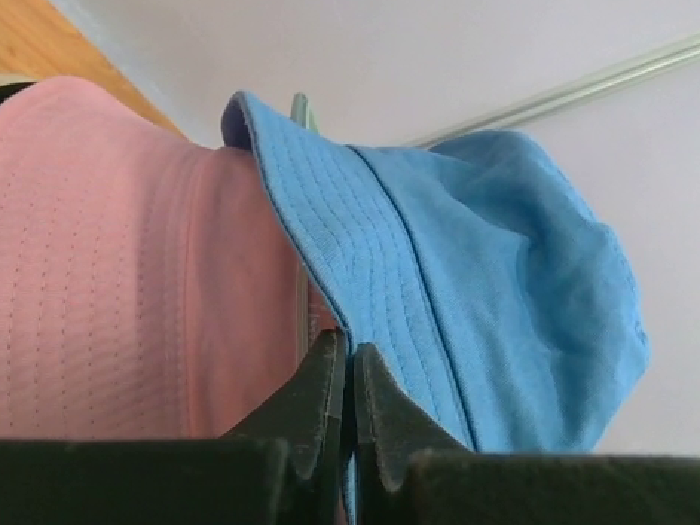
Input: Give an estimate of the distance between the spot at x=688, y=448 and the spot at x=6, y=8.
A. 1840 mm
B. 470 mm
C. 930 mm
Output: C
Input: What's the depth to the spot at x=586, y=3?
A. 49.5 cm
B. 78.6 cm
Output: B
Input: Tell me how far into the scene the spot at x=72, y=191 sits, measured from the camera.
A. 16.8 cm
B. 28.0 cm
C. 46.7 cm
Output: A
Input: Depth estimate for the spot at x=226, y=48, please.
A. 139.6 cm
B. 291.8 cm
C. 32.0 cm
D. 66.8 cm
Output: D
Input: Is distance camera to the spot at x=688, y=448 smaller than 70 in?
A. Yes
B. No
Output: A
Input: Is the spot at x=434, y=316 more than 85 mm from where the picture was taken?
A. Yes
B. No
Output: A
